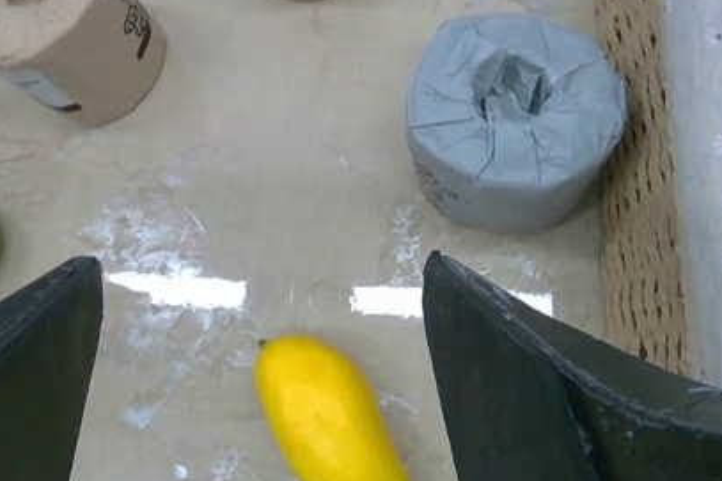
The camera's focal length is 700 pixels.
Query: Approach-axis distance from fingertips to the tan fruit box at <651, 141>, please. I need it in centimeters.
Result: approx. 16.7 centimeters
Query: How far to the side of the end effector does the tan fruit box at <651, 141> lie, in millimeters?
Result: right by 202 millimeters
